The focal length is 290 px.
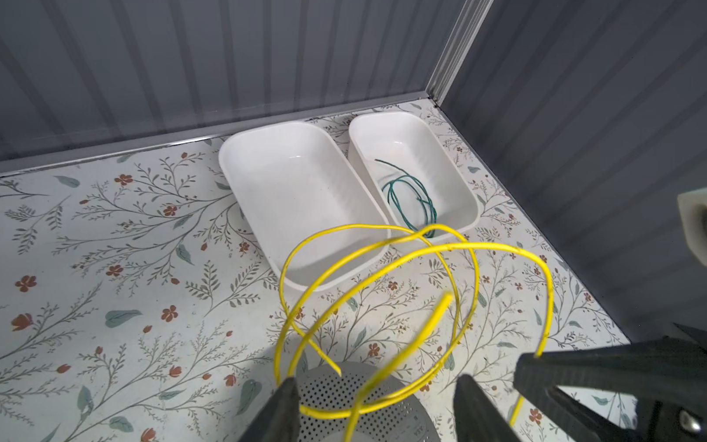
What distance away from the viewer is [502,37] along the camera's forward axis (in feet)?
1.880

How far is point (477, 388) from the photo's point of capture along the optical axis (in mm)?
82

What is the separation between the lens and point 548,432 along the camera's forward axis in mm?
370

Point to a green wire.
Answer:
(411, 198)

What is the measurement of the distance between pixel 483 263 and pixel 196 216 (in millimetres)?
447

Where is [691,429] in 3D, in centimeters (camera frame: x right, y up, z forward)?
(13.4, -7.7, 10.5)

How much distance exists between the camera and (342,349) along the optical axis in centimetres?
37.2

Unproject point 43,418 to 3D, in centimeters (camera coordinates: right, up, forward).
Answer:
(-27.8, -16.7, 29.0)

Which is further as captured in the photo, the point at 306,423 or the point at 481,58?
the point at 481,58

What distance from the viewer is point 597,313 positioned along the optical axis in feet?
1.599

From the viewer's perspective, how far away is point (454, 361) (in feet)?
1.290

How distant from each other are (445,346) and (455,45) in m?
0.596

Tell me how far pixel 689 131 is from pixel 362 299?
517mm

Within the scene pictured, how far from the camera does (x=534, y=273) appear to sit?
50.2 centimetres

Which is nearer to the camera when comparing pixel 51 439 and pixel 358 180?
pixel 51 439

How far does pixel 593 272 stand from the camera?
54.9 centimetres

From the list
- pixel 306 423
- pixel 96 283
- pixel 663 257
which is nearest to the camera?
pixel 306 423

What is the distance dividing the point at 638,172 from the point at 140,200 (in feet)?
2.455
